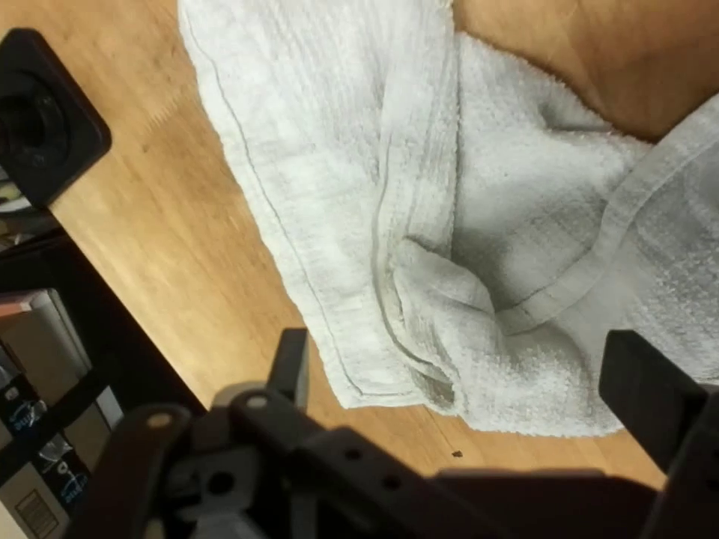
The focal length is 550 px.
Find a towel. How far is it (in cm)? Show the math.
Pixel: (486, 230)
Endpoints: (504, 52), (504, 430)
Apparent size = 430 - 52 = 378 px
Physical size ≈ 16.0 cm
Distance from the camera = focal length × physical size / apparent size = 550 × 16.0 / 378 = 23.3 cm
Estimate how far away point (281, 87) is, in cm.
25.8
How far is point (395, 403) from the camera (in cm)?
32.1
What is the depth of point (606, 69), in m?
0.22
